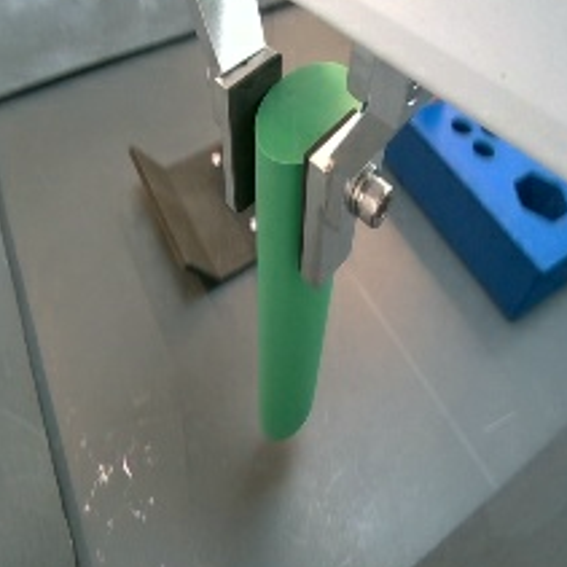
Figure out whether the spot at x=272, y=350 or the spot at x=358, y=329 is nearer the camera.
The spot at x=272, y=350
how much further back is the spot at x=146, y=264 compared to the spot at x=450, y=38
11.4 inches
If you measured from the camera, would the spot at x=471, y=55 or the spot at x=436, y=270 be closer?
The spot at x=471, y=55
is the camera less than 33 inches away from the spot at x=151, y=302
Yes
